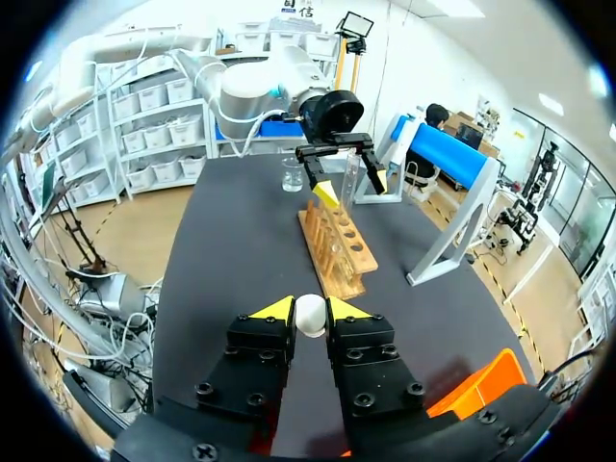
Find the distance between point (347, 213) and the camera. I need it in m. 0.337 m
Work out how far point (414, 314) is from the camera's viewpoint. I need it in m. 0.305 m
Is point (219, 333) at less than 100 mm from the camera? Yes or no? no
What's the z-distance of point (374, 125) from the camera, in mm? 2466 mm
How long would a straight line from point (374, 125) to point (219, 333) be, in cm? 287.1 cm
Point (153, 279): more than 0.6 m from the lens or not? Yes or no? yes
